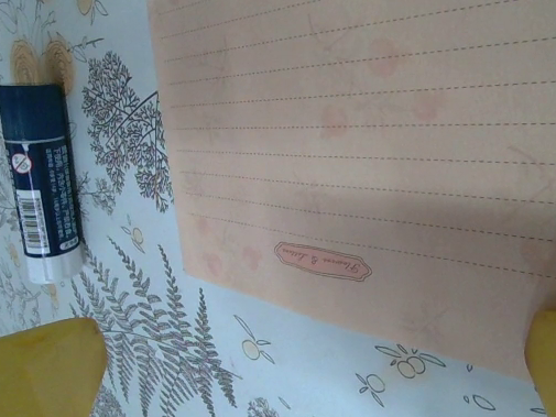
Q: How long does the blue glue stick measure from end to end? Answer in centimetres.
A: ~9.5 cm
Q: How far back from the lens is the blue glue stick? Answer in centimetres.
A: ~19.3 cm
